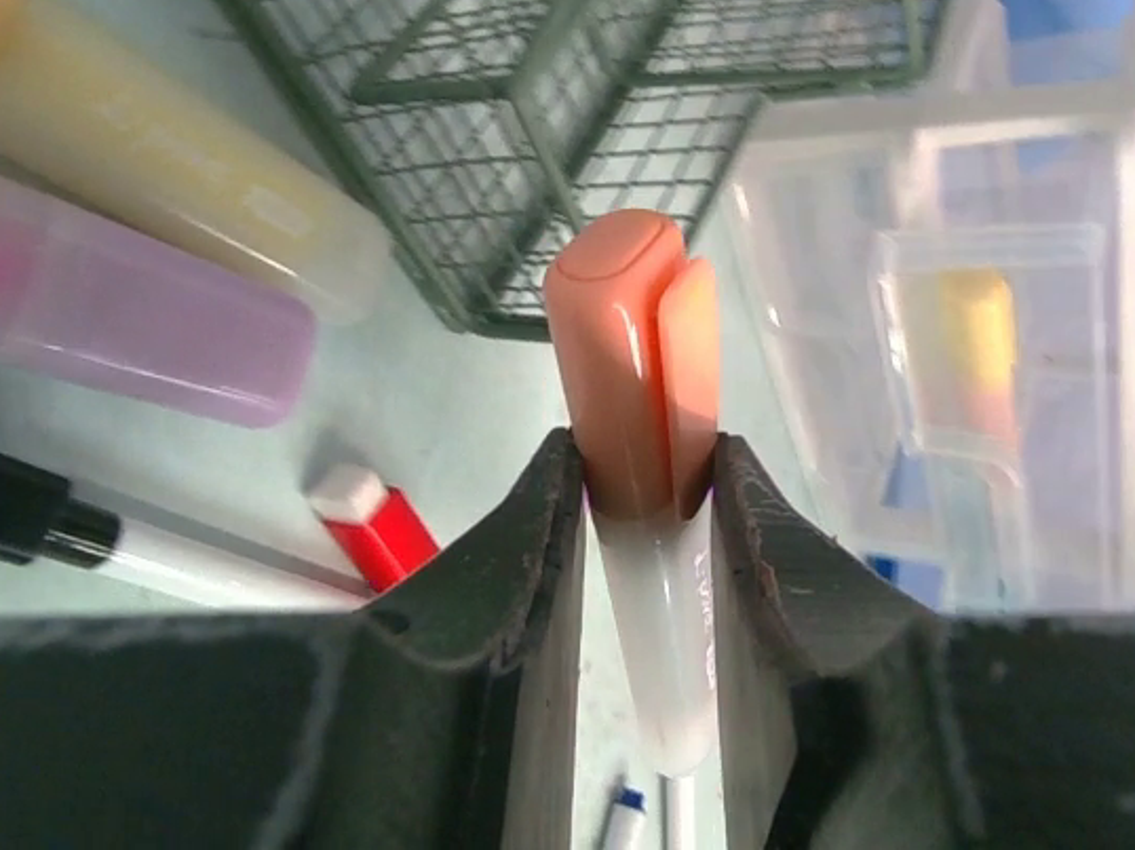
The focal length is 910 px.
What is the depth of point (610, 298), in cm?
11.3
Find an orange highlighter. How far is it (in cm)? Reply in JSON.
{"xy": [629, 292], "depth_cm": 11.4}
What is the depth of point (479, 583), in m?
0.086
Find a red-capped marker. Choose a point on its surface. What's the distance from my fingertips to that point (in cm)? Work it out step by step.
Where the fingertips would meet: pixel (659, 455), depth ≈ 14.9 cm
Red-capped marker: pixel (376, 528), depth ≈ 17.6 cm
Forward = object depth - fingertip depth = 17.6 - 14.9 = 2.7 cm
Right of the fingertips ≈ -5.5 cm
Down from the fingertips ≈ 1.7 cm
Straight-line distance = √(forward² + right² + down²) = √(2.7² + (-5.5)² + 1.7²) = 6.4 cm
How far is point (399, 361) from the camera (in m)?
0.196
